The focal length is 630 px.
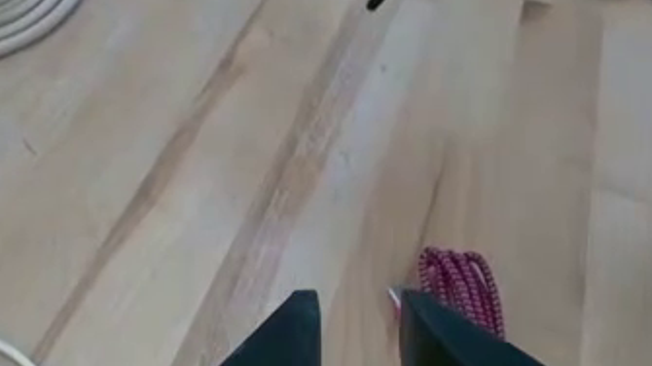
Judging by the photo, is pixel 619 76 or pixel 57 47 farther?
pixel 619 76

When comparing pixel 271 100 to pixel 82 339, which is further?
pixel 271 100

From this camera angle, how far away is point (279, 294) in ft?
0.796

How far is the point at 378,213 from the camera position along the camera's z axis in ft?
0.899

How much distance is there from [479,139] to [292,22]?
12.2 centimetres

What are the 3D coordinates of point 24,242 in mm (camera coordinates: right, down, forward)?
(-119, 23, 243)

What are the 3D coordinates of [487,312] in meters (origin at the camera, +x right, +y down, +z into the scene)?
(0.060, 0.048, 0.235)

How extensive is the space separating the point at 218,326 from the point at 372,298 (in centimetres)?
6.1

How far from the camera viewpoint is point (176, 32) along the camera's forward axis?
0.335 metres

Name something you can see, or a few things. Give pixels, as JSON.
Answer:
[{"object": "maroon bundled cord", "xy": [466, 291]}]

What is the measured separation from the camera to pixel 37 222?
24.9 cm

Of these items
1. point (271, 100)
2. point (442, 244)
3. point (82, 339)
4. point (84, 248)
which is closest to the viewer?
point (82, 339)

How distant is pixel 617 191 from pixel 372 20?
15.8 cm

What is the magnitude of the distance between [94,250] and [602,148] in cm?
24.3

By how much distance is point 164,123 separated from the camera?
29.1 centimetres

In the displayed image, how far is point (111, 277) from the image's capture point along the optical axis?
0.238 meters

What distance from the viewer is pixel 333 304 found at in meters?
0.243

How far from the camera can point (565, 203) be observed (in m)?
0.291
